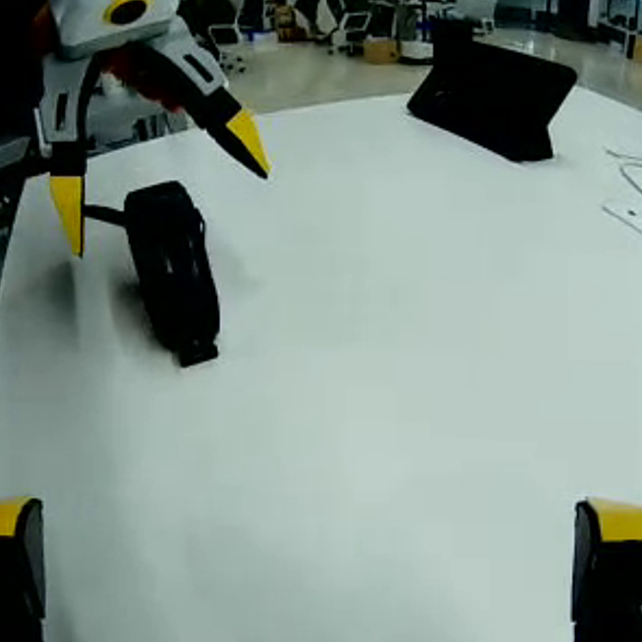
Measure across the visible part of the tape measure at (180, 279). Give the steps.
True size ≈ 11.0 cm
Endpoints: (131, 193), (217, 344)
Size in pixels = sqrt((217 - 131)^2 + (344 - 193)^2) = 174 px
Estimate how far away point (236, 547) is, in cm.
18.2
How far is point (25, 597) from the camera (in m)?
0.06
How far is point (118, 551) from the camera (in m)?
0.18
